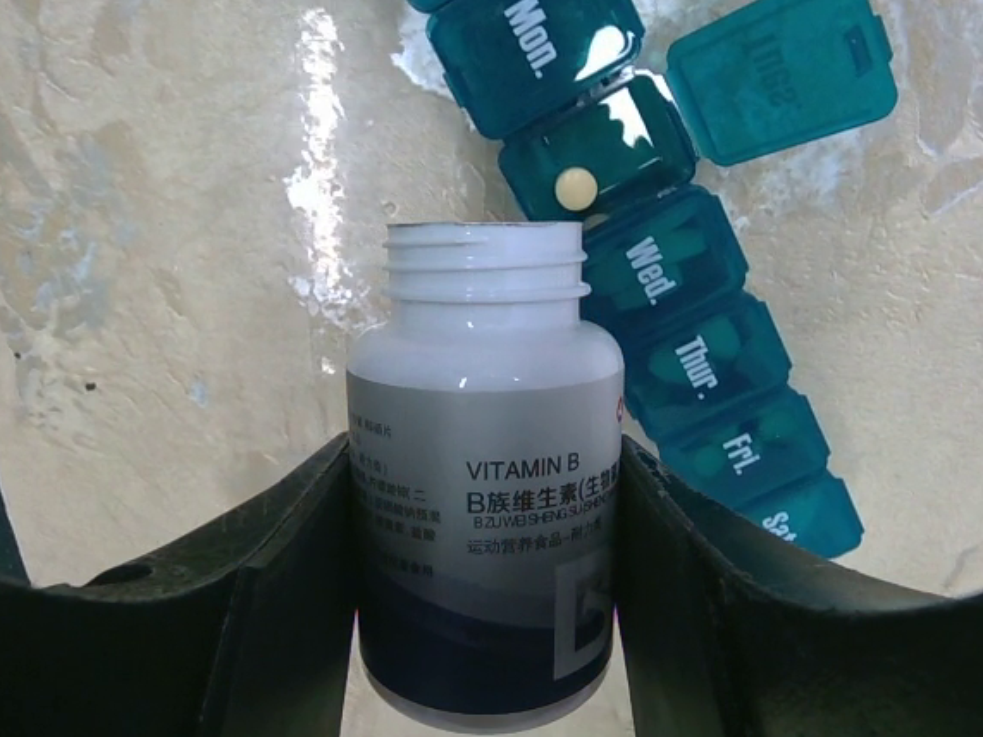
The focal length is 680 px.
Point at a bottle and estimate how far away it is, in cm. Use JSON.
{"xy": [486, 393], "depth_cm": 10.1}
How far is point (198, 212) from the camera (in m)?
0.178
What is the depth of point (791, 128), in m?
0.131
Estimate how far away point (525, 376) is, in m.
0.103
